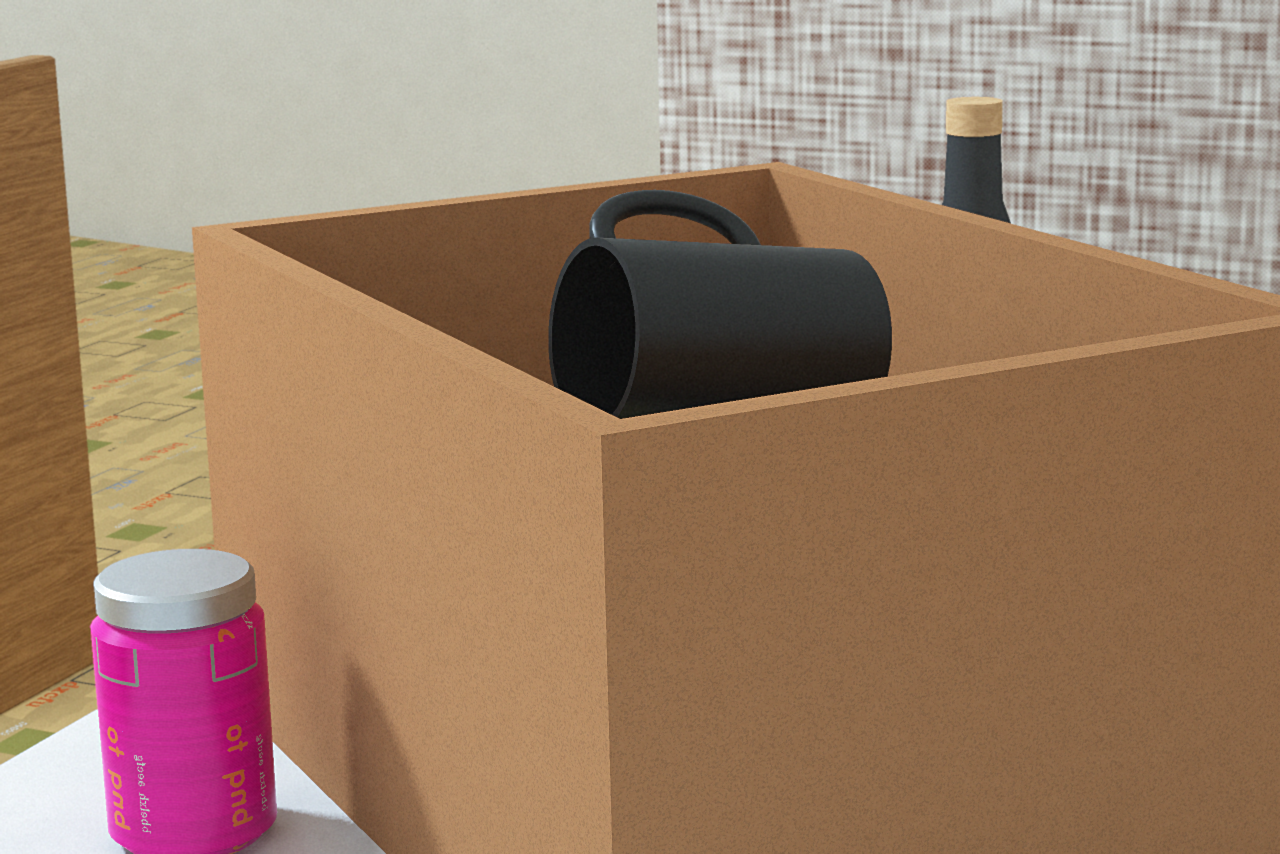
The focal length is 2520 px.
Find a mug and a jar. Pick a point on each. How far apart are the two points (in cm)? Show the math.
Mug: pixel (708, 314), depth ≈ 93.3 cm
Jar: pixel (183, 703), depth ≈ 96.9 cm
Offset in the image plane ≈ 25.0 cm
Depth offset = 96.9 - 93.3 = 3.6 cm
Straight-line distance = sqrt(offset in the image plane^2 + depth offset^2) = sqrt(25.0^2 + 3.6^2) = 25.3 cm
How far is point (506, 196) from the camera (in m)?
1.164
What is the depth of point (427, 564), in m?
0.911
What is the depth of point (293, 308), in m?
1.002
